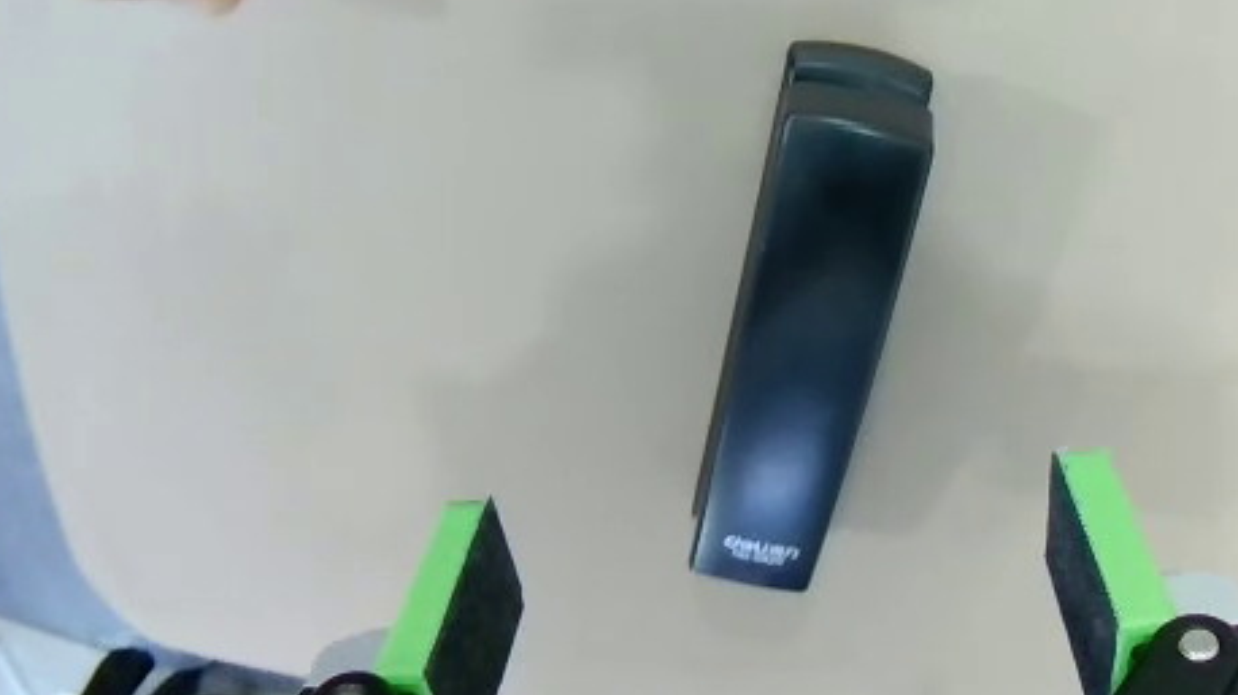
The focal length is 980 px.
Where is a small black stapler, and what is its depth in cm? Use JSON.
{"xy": [814, 315], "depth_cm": 18.2}
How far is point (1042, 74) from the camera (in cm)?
21.4
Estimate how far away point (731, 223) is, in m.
0.230
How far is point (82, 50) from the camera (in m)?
0.238
